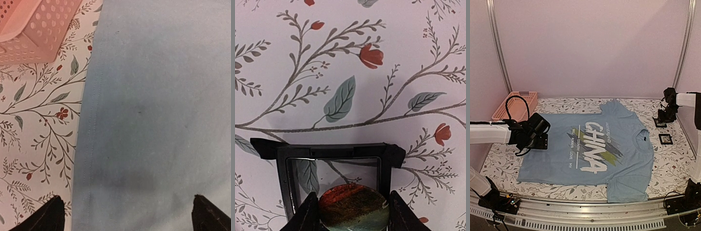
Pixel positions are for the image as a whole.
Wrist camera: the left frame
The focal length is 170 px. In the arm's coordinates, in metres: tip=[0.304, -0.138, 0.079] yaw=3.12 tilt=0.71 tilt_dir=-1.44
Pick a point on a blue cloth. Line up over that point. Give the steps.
Blue cloth: at (169, 126)
Spot straight below the gripper: (138, 187)
Gap right in the picture ≈ 0.035 m
Gap up in the picture ≈ 0.063 m
Picture right, in the arm's axes = (cos(yaw), sin(yaw)) = (cos(3.12), sin(3.12)) = (-1.000, 0.022)
Picture up, in the arm's axes = (-sin(yaw), cos(yaw)) = (-0.022, -1.000)
Move = gap right × picture right + gap up × picture up = 0.035 × (-1.000, 0.022) + 0.063 × (-0.022, -1.000) = (-0.036, -0.062) m
Target = tip + move = (0.304, -0.138) + (-0.036, -0.062) = (0.268, -0.200) m
Length of the move = √((-0.036)² + (-0.062)²) = 0.072 m
Lined up before moving (within 0.02 m)? 0.072 ≥ 0.02, so no
